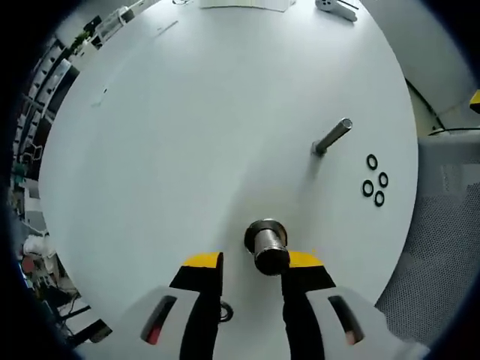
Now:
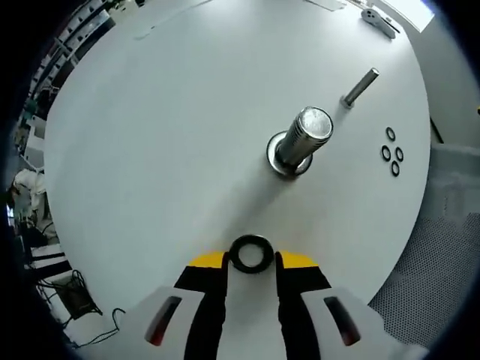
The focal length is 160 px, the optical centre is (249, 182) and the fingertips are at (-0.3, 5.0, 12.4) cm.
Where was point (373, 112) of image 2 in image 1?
[350, 145]
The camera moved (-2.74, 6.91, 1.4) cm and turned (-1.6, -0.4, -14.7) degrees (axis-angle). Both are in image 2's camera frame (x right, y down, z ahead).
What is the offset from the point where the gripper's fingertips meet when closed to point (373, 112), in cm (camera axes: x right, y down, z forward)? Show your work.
Same point in image 1: (350, 145)
Lens distortion: too large to triangulate
Estimated depth ≈ 13.8 cm
Right of the camera ≈ 15.5 cm
Down from the camera ≈ -8.7 cm
From the fingertips = (right, down, depth) - fingertips = (15.5, -8.7, 13.8) - (-0.3, 5.0, 12.4) = (15.8, -13.7, 1.4) cm
Between the fingers? no
